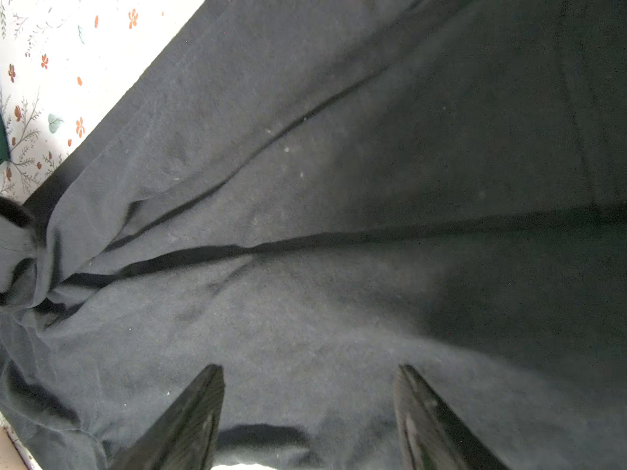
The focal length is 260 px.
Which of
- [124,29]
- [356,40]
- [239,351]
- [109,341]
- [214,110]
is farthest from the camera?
[109,341]

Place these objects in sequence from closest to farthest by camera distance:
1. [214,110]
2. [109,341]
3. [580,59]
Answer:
[580,59], [214,110], [109,341]

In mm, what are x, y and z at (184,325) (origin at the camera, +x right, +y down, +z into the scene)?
(-88, 57, 179)

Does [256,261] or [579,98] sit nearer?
[579,98]

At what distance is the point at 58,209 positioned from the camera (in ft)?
0.710

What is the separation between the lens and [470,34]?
105mm

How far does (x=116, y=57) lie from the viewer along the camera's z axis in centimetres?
20.3

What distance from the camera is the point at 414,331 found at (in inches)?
4.96

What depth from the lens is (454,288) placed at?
4.66 inches

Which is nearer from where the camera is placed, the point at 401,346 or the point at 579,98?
the point at 579,98

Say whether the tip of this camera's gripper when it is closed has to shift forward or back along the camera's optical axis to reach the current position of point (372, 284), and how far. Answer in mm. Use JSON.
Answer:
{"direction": "forward", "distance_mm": 36}

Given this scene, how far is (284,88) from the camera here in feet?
0.432

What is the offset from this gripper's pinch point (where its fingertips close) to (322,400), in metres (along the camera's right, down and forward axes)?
(0.007, 0.039, 0.055)

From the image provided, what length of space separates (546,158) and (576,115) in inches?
0.61

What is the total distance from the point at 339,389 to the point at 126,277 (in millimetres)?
185

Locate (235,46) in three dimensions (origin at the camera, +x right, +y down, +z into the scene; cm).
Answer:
(-3.9, -8.9, 13.1)

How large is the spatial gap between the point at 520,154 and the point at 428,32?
61 millimetres

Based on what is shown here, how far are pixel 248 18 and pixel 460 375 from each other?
188 millimetres

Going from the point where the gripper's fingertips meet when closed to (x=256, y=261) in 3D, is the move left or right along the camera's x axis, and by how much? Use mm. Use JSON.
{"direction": "left", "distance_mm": 31}

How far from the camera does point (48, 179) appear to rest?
0.253 metres

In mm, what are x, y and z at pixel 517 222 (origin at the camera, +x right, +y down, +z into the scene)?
(82, -5, 106)

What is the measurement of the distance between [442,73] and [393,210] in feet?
0.189

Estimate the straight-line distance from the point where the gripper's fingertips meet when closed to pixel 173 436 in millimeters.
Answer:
44

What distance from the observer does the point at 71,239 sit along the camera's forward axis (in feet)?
0.758

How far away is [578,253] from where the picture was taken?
0.098 meters

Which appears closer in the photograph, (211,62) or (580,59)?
(580,59)

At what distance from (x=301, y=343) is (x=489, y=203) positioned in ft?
0.369
